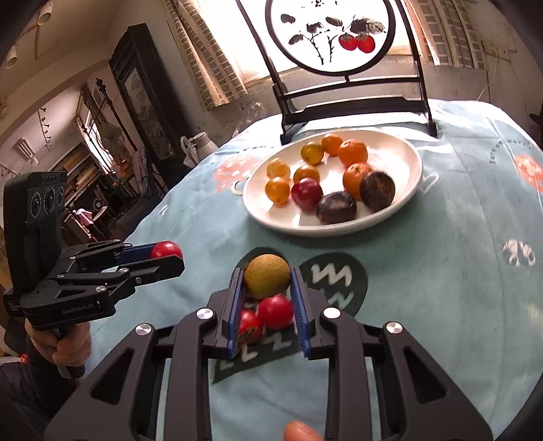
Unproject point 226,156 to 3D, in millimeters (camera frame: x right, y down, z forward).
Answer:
(-115, -176, 536)

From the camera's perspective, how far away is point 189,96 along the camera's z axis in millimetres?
1298

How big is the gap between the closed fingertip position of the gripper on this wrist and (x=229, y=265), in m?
0.130

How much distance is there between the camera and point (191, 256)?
11.28 inches

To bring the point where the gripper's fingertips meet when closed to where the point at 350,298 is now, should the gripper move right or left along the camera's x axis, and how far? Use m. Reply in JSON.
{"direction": "right", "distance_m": 0.068}

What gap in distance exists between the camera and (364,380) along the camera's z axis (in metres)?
0.043

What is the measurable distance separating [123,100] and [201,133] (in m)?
1.291

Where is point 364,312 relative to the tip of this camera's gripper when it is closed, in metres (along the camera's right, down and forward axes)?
(0.077, 0.037, 0.017)

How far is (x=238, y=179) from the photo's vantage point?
40.4 cm

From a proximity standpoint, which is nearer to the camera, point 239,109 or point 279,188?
point 279,188

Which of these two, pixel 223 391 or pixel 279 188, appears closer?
pixel 223 391

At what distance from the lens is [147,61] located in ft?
3.315

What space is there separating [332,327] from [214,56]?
4.385 feet

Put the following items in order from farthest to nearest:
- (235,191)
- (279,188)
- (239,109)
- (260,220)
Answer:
(239,109) > (235,191) > (279,188) > (260,220)

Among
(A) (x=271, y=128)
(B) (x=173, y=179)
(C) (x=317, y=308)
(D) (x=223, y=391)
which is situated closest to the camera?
(C) (x=317, y=308)

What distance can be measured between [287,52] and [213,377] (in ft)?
1.979

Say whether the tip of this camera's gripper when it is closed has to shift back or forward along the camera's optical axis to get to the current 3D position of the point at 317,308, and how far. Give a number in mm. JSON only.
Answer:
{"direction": "back", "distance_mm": 44}

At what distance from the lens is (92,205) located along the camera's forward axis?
2.999 metres

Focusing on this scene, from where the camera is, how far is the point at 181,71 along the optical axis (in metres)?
1.143

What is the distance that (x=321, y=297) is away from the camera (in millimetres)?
93

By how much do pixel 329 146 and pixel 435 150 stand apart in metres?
0.190

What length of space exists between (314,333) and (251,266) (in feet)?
0.186

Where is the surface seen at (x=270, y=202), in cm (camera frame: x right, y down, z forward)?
(0.2, -2.7, 29.7)

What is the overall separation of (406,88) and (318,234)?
1.023 m

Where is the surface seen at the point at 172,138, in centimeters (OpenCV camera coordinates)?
(-74.4, -64.3, 139.9)

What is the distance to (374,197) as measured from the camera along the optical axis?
194 millimetres

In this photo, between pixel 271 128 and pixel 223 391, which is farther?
pixel 271 128
